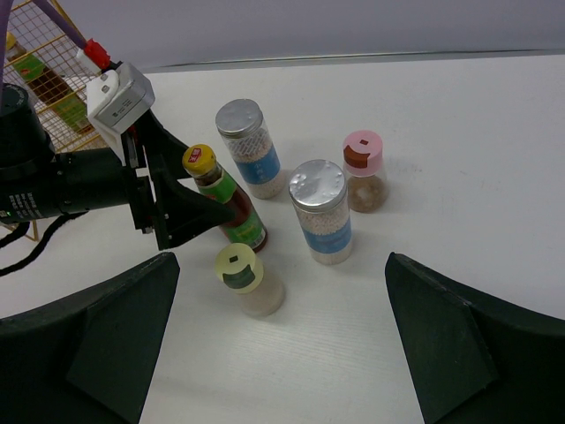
Question: For the pink-capped bottle located at <364, 167>, what's the left/right correction for the gripper?
(A) 0.098 metres to the left
(B) 0.098 metres to the right
Answer: B

Question: Given the gripper's current pointing direction, how far ahead of the fingertips is the pink-capped bottle located at <364, 167>?
(A) 0.127 metres
(B) 0.225 metres
(C) 0.072 metres
Answer: B

